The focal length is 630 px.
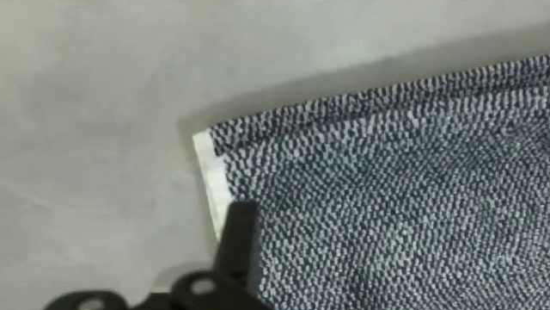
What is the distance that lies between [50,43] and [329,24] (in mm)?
109

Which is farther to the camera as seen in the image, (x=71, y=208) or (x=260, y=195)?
(x=71, y=208)

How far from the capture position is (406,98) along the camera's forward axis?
0.26m

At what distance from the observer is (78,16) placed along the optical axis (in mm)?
247

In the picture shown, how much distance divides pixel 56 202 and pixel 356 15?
0.485 ft

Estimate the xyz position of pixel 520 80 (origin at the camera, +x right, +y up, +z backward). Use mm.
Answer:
(105, 32, -264)

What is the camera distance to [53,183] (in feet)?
0.88

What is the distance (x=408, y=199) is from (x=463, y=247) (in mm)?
33

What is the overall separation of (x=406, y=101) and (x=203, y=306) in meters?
0.17

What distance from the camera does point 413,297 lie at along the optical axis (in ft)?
0.91

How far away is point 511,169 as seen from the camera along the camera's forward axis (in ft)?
0.88

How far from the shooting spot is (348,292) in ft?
0.89

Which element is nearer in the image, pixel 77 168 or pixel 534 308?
pixel 77 168

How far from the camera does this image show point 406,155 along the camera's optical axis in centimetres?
25.2

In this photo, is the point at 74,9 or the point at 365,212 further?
the point at 365,212

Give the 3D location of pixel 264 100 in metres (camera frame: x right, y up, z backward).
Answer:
(-0.004, 0.023, -0.267)

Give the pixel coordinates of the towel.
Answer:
[497,192]

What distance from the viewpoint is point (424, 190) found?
0.27 metres
